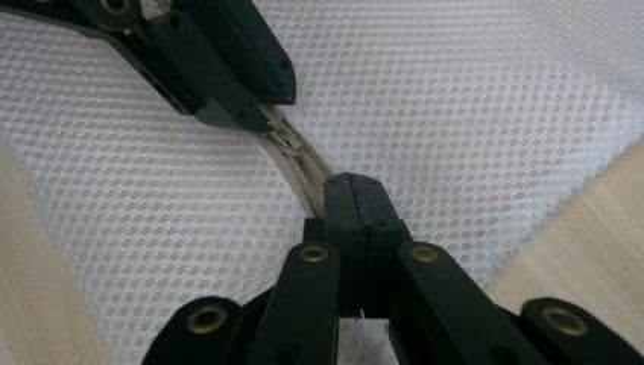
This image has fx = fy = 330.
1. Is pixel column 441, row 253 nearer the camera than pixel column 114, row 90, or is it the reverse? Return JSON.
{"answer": "pixel column 441, row 253"}
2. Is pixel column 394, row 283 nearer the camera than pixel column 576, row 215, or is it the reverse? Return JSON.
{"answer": "pixel column 394, row 283"}
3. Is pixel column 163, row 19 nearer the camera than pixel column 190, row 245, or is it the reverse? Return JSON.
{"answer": "pixel column 163, row 19"}
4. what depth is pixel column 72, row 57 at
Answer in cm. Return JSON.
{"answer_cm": 12.8}
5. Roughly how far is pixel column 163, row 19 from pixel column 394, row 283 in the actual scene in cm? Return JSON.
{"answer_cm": 7.5}
